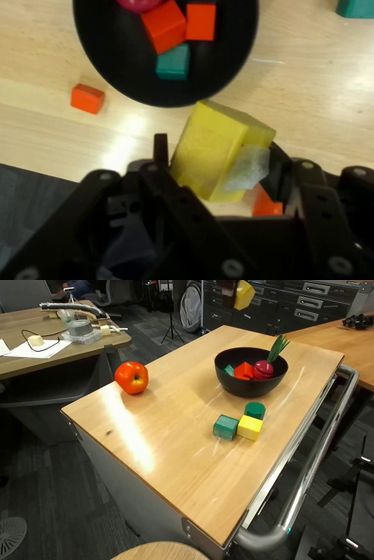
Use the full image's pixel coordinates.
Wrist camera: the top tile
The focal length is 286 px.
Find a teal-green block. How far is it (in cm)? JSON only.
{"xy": [173, 63], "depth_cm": 31.1}
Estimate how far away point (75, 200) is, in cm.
10.1
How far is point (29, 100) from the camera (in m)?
0.415
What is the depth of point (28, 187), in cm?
187.5
